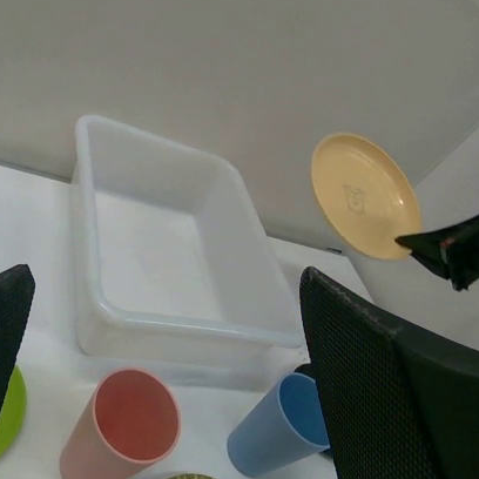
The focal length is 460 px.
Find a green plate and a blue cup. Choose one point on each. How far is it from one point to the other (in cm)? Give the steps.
Green plate: pixel (13, 407), depth ≈ 47.7 cm
Blue cup: pixel (282, 431), depth ≈ 49.3 cm
Difference across the image ≈ 28.5 cm
Depth difference = 49.3 − 47.7 = 1.6 cm
Straight-line distance = √(difference across the image² + depth difference²) = √(28.5² + 1.6²) = 28.5 cm
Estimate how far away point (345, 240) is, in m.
0.614
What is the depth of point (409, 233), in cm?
67.2
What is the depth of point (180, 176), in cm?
83.6
